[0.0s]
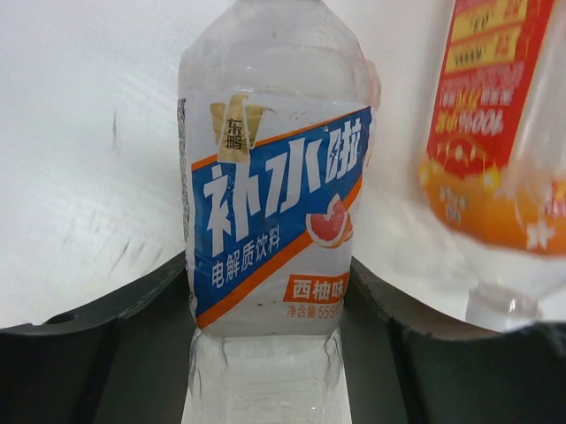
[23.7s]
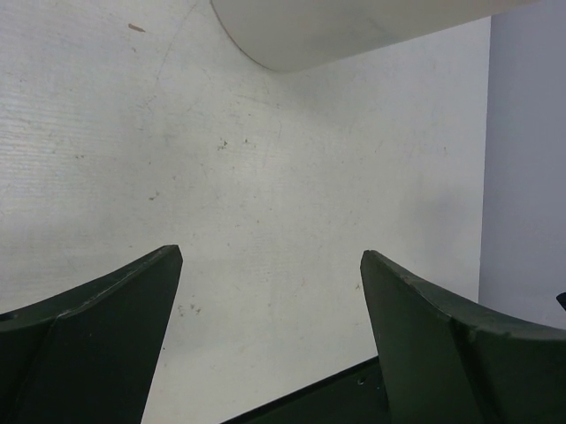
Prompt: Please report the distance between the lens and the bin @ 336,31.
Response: ~25.5 cm.

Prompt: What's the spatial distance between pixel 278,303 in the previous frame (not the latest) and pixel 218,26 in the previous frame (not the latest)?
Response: ~12.2 cm.

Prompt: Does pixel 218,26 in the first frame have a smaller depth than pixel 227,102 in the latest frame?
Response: Yes.

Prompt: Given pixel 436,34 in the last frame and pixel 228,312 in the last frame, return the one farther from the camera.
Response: Pixel 436,34 in the last frame.

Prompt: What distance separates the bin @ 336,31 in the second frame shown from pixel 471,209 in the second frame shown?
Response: ~56.6 cm.

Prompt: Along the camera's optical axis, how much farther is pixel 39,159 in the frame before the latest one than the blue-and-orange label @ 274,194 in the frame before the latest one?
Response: ~6.4 cm.

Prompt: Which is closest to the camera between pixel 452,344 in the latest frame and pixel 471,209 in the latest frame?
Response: Pixel 452,344 in the latest frame.

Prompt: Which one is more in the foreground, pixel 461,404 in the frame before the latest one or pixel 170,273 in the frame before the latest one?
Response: Pixel 461,404 in the frame before the latest one.

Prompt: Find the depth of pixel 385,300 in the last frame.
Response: ~11.7 cm.

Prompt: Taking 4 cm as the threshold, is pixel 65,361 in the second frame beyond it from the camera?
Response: Yes.

